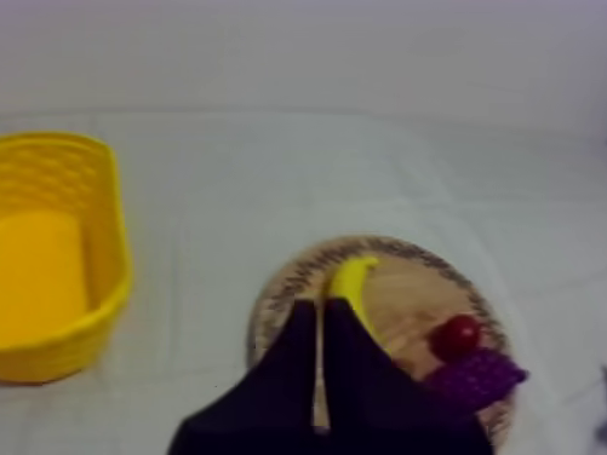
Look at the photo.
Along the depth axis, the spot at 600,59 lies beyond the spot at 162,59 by 9 inches.
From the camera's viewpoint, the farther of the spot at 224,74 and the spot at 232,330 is the spot at 224,74.
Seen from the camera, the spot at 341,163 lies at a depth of 29 inches.
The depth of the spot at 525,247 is 28 inches.
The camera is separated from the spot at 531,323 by 24 inches.
